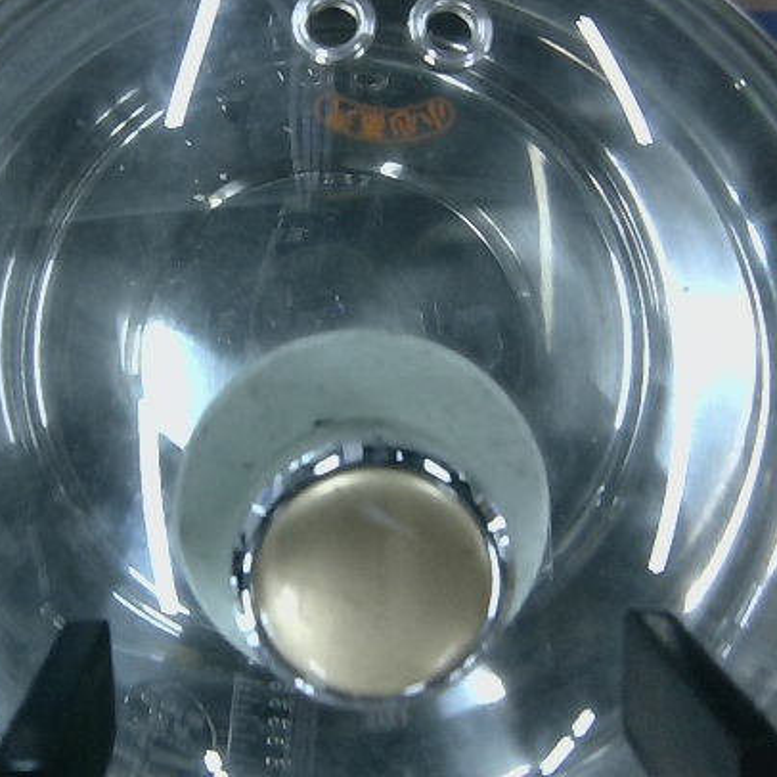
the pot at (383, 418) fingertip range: 0.04 meters
